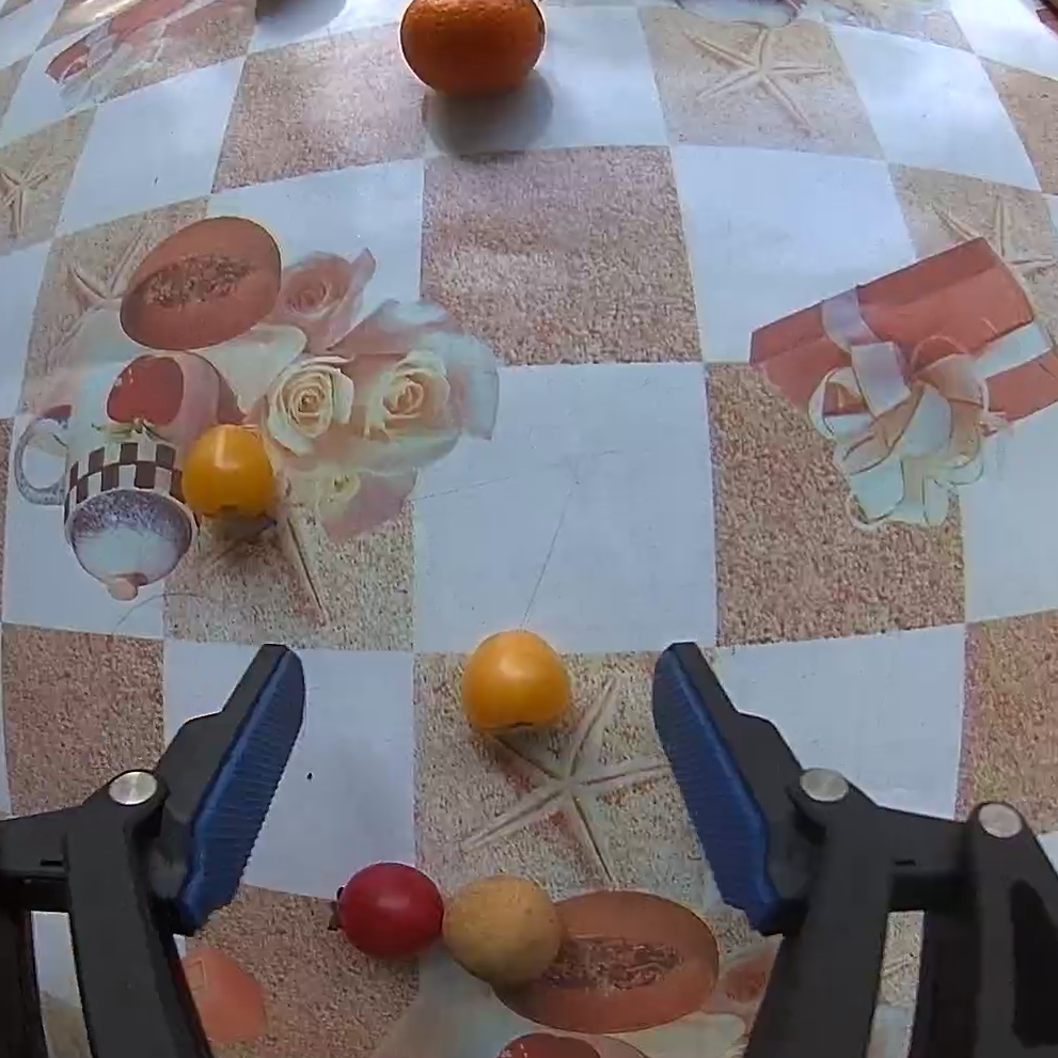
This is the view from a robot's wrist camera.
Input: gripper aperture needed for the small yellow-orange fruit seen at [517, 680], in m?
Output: 0.021 m
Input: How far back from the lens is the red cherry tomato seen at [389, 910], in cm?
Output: 11.4 cm
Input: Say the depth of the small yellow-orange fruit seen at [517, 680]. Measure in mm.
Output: 119 mm
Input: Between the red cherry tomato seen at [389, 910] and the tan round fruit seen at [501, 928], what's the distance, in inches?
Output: 0.9 in
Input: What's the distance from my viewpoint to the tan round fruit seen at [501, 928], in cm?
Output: 10.9 cm
